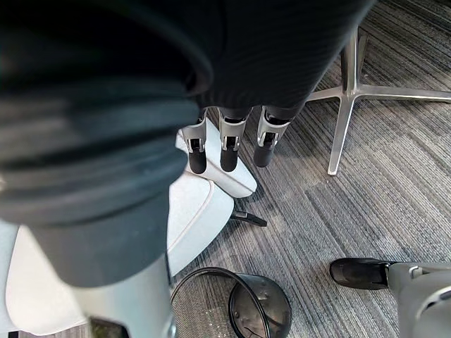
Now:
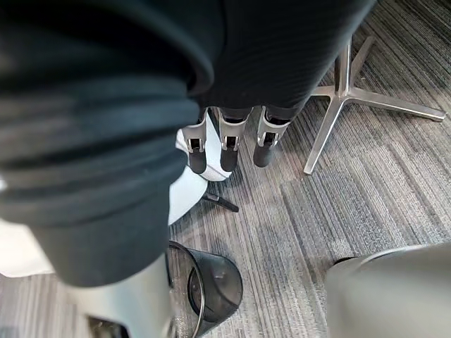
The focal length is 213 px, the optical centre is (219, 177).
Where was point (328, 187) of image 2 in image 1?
[357, 185]
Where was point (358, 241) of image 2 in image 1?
[404, 235]
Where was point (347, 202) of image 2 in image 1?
[382, 197]
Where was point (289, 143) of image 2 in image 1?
[304, 147]
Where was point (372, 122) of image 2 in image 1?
[386, 114]
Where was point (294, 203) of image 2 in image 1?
[326, 207]
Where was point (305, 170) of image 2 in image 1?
[329, 172]
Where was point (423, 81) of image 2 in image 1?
[426, 68]
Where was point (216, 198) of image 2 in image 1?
[245, 215]
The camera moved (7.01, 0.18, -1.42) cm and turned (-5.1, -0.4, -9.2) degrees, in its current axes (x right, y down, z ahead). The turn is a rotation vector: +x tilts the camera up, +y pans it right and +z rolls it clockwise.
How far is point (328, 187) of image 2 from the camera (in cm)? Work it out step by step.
Same point in image 1: (357, 185)
Lens distortion: small
With the camera's turn undone = (357, 185) rotated by (5.1, 0.4, 9.2) degrees = (357, 188)
Parallax in x = 357 − 328 = 29 px
Pixels from centre = 357 − 219 = 138 px
Depth = (focal length × move right − pixels from centre × move ahead) / parallax = (213 × 7.01 − 138 × (-1.42)) / 29 = (1493.13 − (-195.96)) / 29 = 1689.09 / 29 = 58.2 cm
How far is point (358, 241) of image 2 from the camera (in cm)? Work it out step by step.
Same point in image 1: (404, 235)
Lens distortion: small
With the camera's turn undone = (404, 235) rotated by (5.1, 0.4, 9.2) degrees = (392, 244)
Parallax in x = 392 − 358 = 34 px
Pixels from centre = 392 − 219 = 173 px
Depth = (focal length × move right − pixels from centre × move ahead) / parallax = (213 × 7.01 − 173 × (-1.42)) / 34 = (1493.13 − (-245.66)) / 34 = 1738.79 / 34 = 51.1 cm
